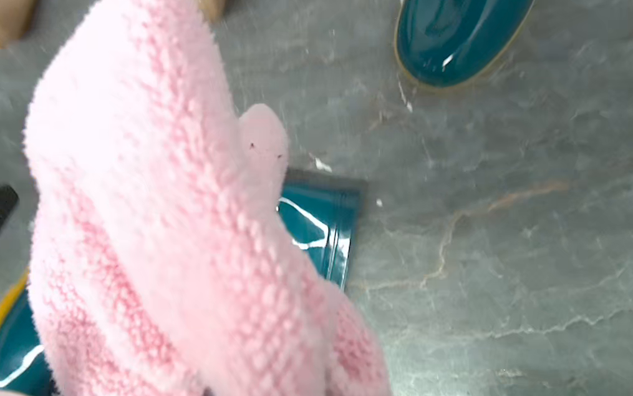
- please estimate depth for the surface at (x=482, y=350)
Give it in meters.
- Approximately 0.334 m
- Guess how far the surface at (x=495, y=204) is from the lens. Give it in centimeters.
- Approximately 33.7 cm
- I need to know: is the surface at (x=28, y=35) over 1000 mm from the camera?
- No
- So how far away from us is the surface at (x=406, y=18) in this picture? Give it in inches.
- Approximately 13.0 in
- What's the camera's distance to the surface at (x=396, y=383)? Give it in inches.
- Approximately 13.6 in
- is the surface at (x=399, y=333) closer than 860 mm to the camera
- Yes
